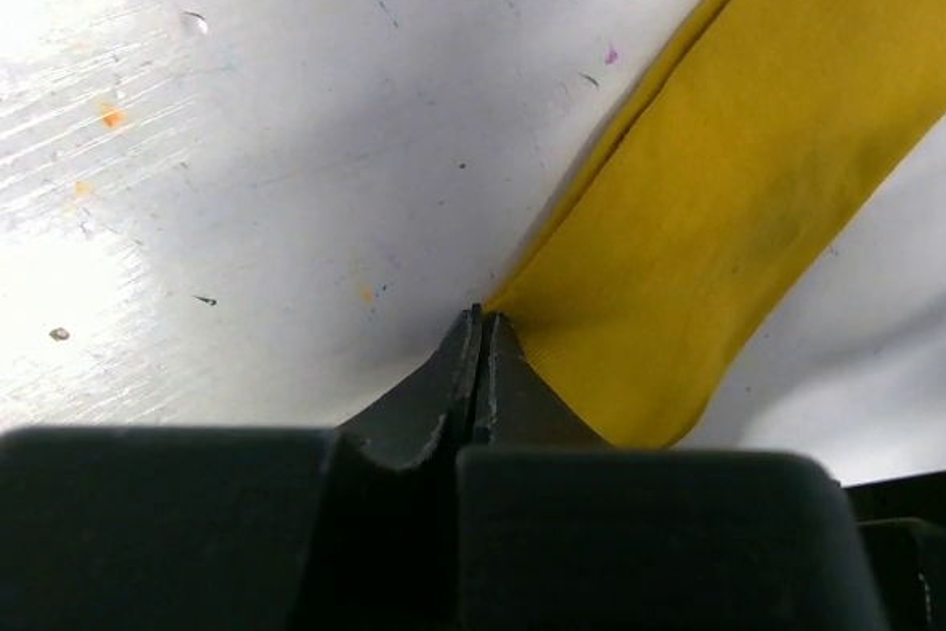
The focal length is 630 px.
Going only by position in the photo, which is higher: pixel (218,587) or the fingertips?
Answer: the fingertips
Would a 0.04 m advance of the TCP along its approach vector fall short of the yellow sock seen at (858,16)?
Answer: yes
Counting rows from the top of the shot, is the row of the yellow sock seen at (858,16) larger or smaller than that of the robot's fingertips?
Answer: smaller
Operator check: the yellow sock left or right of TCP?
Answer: right
